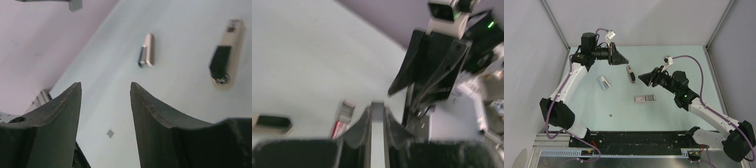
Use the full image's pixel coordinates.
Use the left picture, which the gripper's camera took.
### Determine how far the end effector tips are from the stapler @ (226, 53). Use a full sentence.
The separation between the fingertips and the stapler @ (226, 53) measures 11.2 inches.

